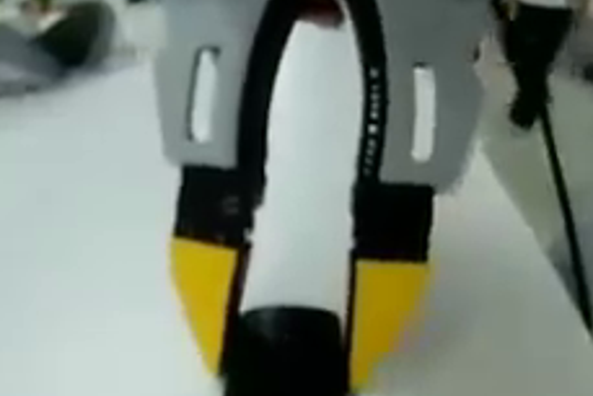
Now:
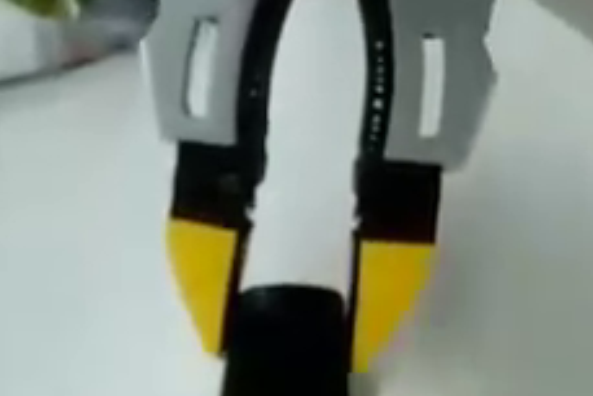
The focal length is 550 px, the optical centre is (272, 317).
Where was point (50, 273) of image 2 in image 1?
out of view
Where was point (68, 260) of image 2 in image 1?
out of view
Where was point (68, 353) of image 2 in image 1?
out of view
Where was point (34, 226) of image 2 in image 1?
out of view
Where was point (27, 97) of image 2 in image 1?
out of view
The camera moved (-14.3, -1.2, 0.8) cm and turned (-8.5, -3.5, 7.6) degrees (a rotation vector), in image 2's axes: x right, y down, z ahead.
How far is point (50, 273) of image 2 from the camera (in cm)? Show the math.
In image 1: out of view, so can't triangulate
Depth ≈ 25.7 cm
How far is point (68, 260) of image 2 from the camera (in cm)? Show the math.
In image 1: out of view, so can't triangulate
Depth ≈ 26.3 cm
